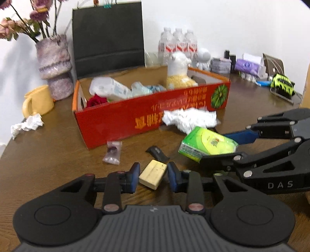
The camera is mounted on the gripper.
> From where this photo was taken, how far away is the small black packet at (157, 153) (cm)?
About 20.6cm
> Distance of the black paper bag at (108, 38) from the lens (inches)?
About 16.5in
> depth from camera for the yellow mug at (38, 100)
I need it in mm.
About 332mm
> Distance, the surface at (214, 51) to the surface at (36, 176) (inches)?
About 37.6in
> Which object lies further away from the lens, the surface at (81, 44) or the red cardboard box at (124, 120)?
The surface at (81, 44)
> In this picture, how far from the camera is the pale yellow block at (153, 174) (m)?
About 0.160m
